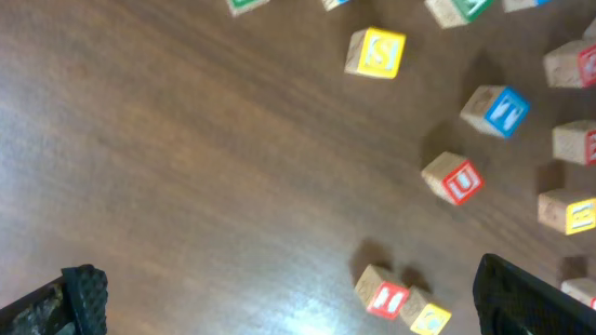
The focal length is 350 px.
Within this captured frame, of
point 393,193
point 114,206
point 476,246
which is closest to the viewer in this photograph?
point 114,206

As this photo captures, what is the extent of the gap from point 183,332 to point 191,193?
0.13m

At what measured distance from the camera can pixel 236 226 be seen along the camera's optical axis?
0.30 metres

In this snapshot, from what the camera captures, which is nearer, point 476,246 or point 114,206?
point 114,206

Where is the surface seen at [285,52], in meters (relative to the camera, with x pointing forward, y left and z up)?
(0.272, 0.010, 0.090)

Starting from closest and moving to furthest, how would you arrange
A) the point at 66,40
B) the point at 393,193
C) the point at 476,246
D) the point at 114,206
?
the point at 66,40, the point at 114,206, the point at 393,193, the point at 476,246

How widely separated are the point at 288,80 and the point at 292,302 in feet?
0.67

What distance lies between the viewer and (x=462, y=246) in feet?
1.16

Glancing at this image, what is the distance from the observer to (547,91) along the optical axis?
32.6 centimetres

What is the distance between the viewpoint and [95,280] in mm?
85

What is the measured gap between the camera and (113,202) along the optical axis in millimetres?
276

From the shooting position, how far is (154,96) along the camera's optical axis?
10.27 inches

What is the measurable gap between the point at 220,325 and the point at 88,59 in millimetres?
252

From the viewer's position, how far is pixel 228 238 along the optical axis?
30.3 cm

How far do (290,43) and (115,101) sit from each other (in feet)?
0.46

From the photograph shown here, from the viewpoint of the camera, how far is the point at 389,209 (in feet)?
1.07

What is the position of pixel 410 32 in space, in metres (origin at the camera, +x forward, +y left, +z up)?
(0.287, -0.091, 0.110)

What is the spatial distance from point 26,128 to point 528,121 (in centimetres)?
42.2

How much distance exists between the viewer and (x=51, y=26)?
235 millimetres

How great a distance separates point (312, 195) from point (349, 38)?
133 mm

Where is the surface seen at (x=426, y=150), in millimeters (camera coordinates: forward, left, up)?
(318, -114, 15)

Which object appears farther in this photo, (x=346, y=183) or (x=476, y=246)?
(x=476, y=246)

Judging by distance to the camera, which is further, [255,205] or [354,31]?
[255,205]
